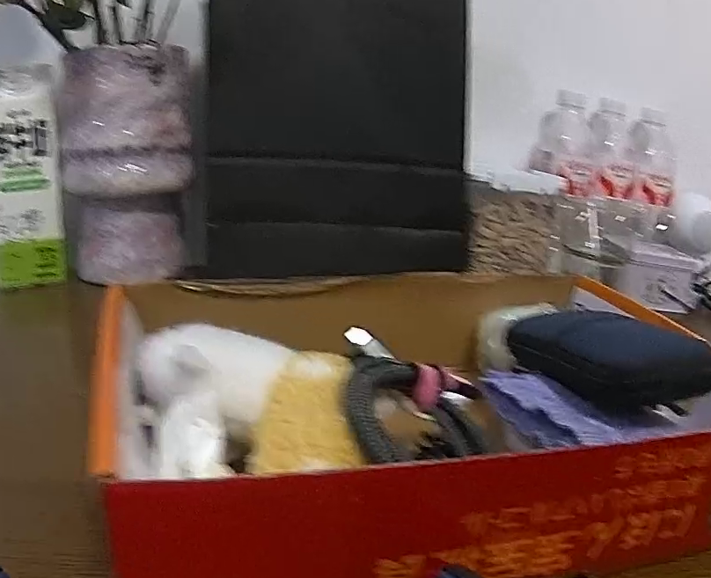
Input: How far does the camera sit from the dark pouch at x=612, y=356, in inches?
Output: 11.2 in
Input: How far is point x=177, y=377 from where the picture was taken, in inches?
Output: 11.1 in
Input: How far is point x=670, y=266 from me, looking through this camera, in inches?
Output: 27.3 in
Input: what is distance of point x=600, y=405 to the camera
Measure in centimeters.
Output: 29.8 cm
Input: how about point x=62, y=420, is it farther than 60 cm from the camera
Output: nope
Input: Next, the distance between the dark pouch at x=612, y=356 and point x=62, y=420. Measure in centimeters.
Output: 30.4 cm
